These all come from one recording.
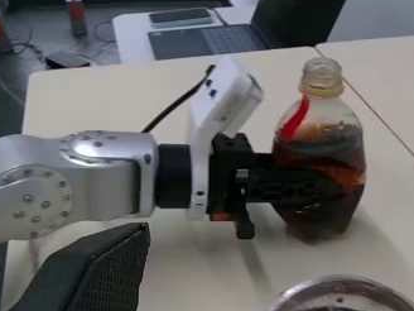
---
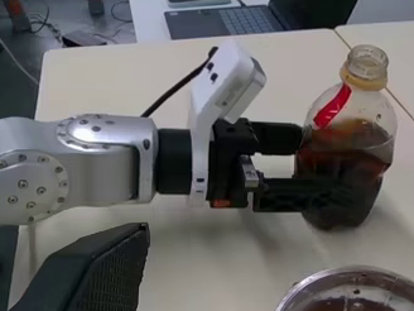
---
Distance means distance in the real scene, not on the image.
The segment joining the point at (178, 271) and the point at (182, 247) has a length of 1 inch.
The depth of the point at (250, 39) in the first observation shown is 47 inches.
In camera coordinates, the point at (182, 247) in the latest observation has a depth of 15 inches.
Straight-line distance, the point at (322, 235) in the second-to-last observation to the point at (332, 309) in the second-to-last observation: 10 inches.
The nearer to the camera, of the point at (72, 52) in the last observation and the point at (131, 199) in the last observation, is the point at (131, 199) in the last observation.
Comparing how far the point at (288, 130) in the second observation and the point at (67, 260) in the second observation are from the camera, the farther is the point at (288, 130) in the second observation.
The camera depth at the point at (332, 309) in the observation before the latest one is 6 inches.
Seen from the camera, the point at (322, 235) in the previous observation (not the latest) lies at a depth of 16 inches.
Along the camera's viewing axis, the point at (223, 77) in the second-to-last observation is 14 inches out.
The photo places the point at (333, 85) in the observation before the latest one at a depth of 13 inches.
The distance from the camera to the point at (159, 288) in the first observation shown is 15 inches.
